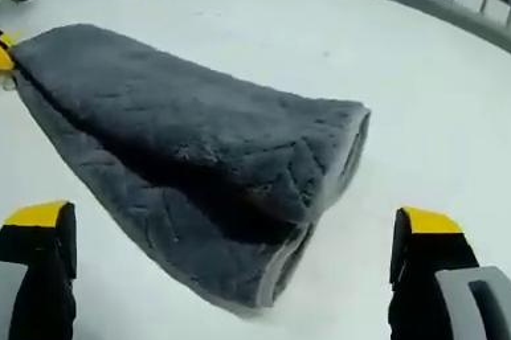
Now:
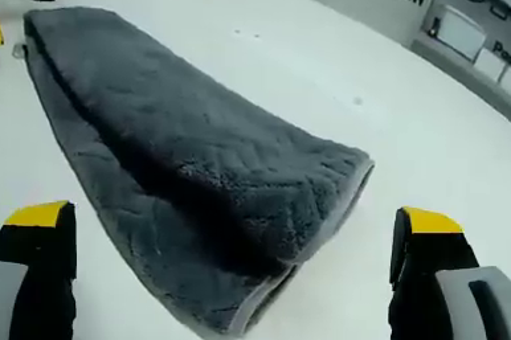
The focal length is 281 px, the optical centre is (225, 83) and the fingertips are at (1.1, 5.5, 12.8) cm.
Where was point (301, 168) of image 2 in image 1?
[296, 130]
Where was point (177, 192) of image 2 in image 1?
[180, 177]
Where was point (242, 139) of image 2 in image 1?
[235, 114]
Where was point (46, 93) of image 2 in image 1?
[42, 115]
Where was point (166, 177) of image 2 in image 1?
[166, 166]
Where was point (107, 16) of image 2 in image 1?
[85, 29]
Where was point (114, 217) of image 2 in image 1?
[128, 216]
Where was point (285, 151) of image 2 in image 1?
[279, 117]
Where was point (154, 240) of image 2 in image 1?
[169, 229]
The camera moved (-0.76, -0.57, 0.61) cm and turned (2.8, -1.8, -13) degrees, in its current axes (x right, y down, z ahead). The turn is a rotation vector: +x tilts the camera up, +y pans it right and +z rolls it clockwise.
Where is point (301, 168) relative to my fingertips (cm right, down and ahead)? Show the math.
Same point in image 1: (296, 130)
Lens distortion: too large to triangulate
Depth by eye ≈ 15.8 cm
Right of the camera ≈ 4.5 cm
Down from the camera ≈ 5.1 cm
From the fingertips = (right, down, depth) - fingertips = (4.5, 5.1, 15.8) - (1.1, 5.5, 12.8) = (3.4, -0.4, 3.0) cm
Between the fingers? no
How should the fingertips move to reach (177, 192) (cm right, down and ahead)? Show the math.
Same point in image 1: (180, 177)
Lens distortion: too large to triangulate
Depth by eye ≈ 15.0 cm
Right of the camera ≈ -2.7 cm
Down from the camera ≈ 6.2 cm
From the fingertips = (right, down, depth) - fingertips = (-2.7, 6.2, 15.0) - (1.1, 5.5, 12.8) = (-3.8, 0.7, 2.2) cm
Between the fingers? no
